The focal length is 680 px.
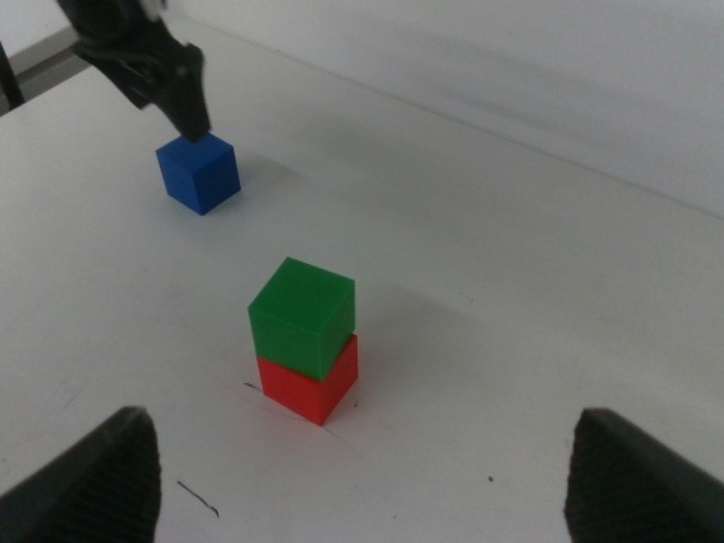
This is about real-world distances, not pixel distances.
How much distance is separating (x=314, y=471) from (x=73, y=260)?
288mm

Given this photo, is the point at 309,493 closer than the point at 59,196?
Yes

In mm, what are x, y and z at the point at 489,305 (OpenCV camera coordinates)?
(102, 27, 555)

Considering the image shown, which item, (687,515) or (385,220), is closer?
(687,515)

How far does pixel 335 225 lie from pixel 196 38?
0.374 meters

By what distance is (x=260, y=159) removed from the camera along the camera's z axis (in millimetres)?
667

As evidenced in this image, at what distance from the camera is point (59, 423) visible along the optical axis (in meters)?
0.482

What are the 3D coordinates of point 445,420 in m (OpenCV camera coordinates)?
(0.059, 0.105, 0.487)

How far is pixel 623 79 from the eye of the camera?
0.597 meters

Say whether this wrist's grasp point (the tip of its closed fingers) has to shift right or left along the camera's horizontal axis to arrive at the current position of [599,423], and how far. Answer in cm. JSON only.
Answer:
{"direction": "right", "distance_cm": 3.6}

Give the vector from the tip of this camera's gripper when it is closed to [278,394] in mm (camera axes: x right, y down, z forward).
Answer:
(-61, 57, 368)

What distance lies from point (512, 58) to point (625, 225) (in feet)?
0.606

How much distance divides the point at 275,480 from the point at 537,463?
0.579 ft

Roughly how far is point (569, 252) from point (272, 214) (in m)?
0.262

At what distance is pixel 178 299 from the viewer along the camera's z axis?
0.553 m

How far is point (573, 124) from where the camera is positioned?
64.9cm

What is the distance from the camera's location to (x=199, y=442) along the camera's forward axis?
47.3 centimetres

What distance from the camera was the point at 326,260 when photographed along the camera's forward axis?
0.581m

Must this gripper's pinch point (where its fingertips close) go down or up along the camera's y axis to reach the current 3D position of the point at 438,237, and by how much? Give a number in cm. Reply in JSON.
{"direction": "up", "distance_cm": 6.1}

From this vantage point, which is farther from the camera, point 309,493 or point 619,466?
point 309,493

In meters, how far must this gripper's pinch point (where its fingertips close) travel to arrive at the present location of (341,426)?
0.371

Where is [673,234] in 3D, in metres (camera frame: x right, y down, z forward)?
(0.272, -0.032, 0.612)

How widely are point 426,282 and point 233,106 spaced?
0.314m

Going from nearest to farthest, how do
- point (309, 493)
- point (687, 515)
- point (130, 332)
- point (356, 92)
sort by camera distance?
point (687, 515), point (309, 493), point (130, 332), point (356, 92)

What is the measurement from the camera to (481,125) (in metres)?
0.707

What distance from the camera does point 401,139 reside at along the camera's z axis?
0.689 metres

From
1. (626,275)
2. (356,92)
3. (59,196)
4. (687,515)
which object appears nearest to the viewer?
(687,515)
